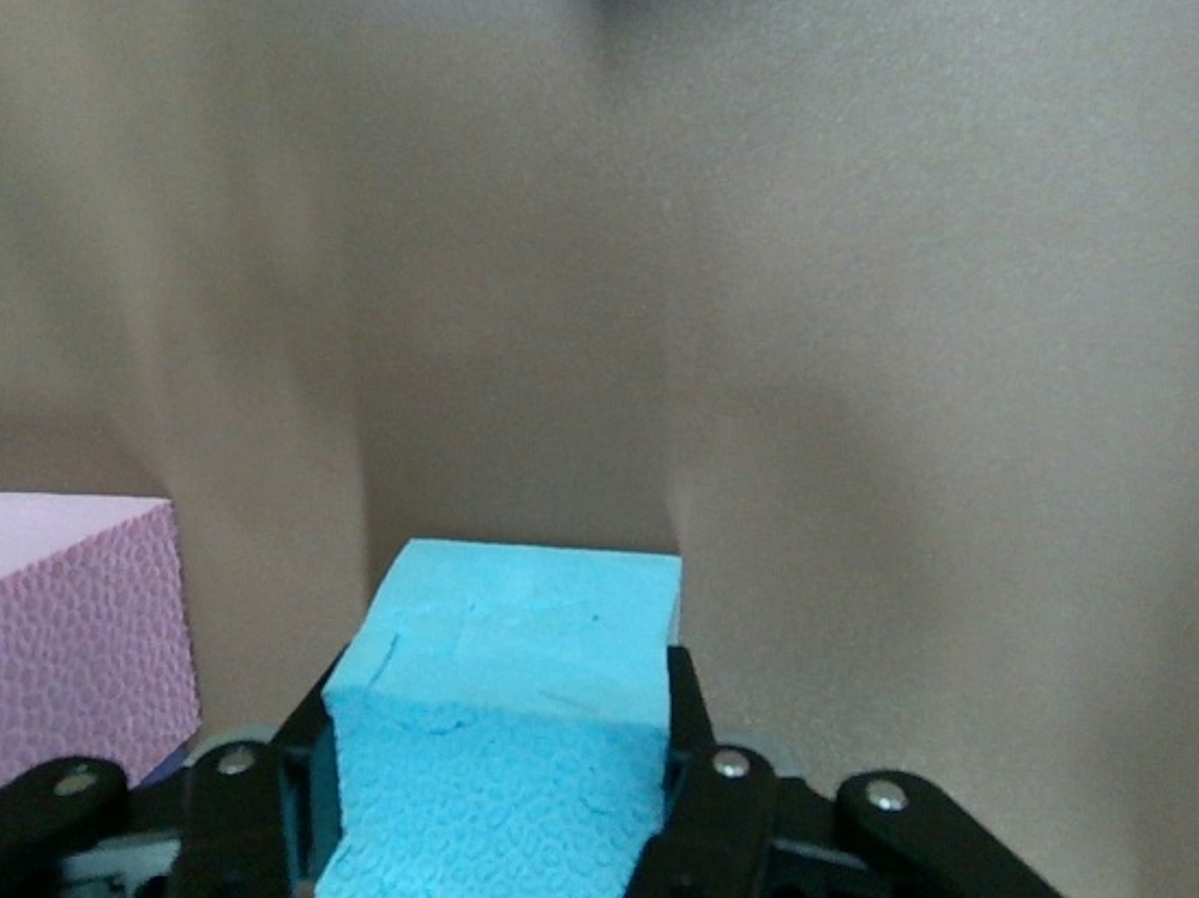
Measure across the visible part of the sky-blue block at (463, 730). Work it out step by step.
Real size ≈ 5.0 cm
Edges: (336, 722), (665, 743)
Size in the image = √((665 - 336)² + (743 - 722)²) = 330 px
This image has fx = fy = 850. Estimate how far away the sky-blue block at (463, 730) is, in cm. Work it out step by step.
Depth = focal length · real size / size in the image = 850 · 5.0 / 330 = 12.9 cm
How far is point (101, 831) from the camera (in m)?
0.105
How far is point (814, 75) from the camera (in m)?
0.157
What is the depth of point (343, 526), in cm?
19.0
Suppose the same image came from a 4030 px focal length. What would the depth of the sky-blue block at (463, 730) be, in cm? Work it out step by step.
Depth = focal length · real size / size in the image = 4030 · 5.0 / 330 = 61.1 cm
